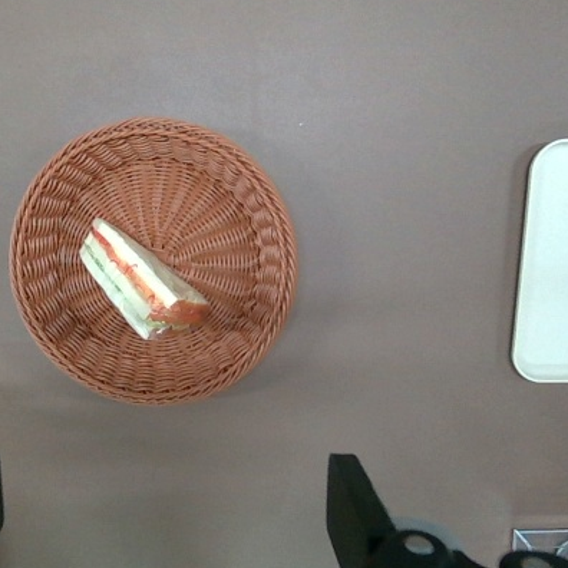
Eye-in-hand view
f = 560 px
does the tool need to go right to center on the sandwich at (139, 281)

no

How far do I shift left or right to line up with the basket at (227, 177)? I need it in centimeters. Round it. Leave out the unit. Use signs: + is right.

3

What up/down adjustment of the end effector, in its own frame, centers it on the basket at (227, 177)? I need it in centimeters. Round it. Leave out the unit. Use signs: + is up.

9

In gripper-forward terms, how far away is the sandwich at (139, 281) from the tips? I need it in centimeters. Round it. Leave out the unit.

36

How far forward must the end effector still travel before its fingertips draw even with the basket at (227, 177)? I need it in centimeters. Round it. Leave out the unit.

43

